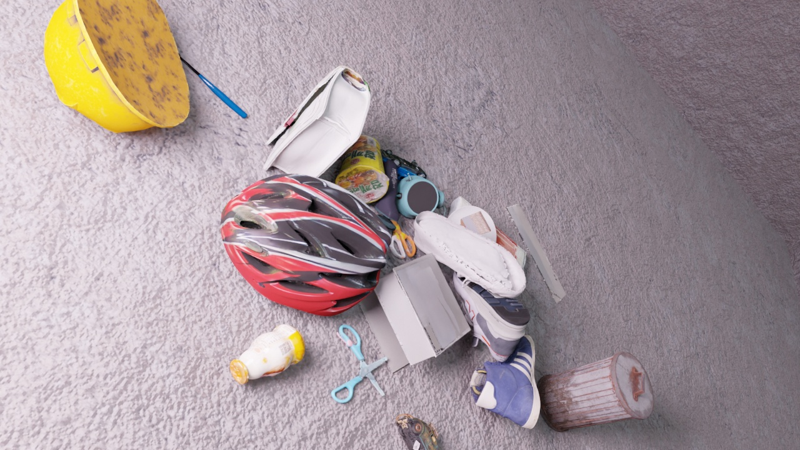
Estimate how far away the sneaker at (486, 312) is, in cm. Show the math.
Edge pixels: (454, 286), (529, 319)
Physical size across the view ≈ 16.3 cm
Size in the image = √((529 − 454)² + (319 − 286)²) = 82 px
Focal length ≈ 570 px
Depth = focal length × physical size / size in the image = 570 × 16.3 / 82 = 113.3 cm
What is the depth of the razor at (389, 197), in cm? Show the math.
Edge pixels: (387, 158), (390, 219)
Physical size across the view ≈ 11.7 cm
Size in the image = √((390 − 387)² + (219 − 158)²) = 61 px
Depth = focal length × physical size / size in the image = 570 × 11.7 / 61 = 109.3 cm
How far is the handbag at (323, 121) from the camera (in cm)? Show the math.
Edge pixels: (356, 72), (266, 170)
Physical size across the view ≈ 22.6 cm
Size in the image = √((356 − 266)² + (170 − 72)²) = 133 px
Depth = focal length × physical size / size in the image = 570 × 22.6 / 133 = 96.9 cm
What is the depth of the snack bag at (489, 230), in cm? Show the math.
Edge pixels: (450, 204), (526, 255)
Physical size across the view ≈ 20.7 cm
Size in the image = √((526 − 450)² + (255 − 204)²) = 92 px
Depth = focal length × physical size / size in the image = 570 × 20.7 / 92 = 128.2 cm
